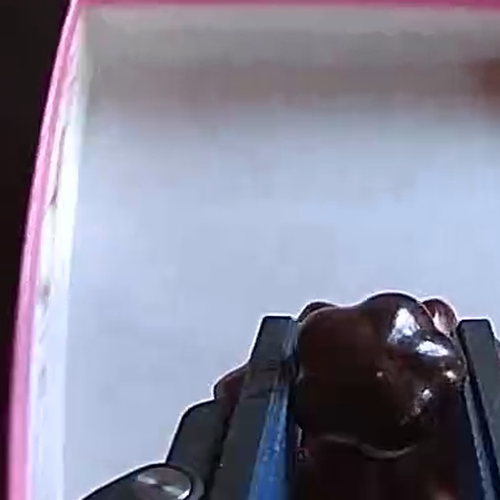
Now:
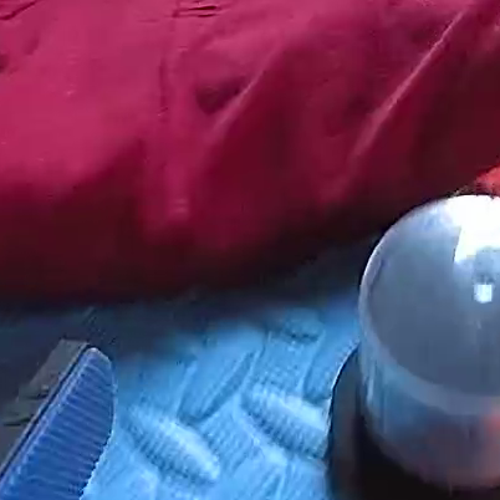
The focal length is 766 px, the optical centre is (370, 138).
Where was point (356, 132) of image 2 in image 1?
out of view
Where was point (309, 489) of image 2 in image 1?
out of view
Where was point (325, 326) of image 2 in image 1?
out of view
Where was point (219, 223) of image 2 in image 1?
out of view
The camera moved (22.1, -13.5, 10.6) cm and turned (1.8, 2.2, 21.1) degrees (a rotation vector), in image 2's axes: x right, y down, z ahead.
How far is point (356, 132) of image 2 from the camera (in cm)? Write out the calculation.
In image 1: out of view, so can't triangulate
Depth by eye ≈ 20.1 cm
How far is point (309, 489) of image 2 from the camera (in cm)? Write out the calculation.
In image 1: out of view, so can't triangulate
Depth by eye ≈ 16.5 cm
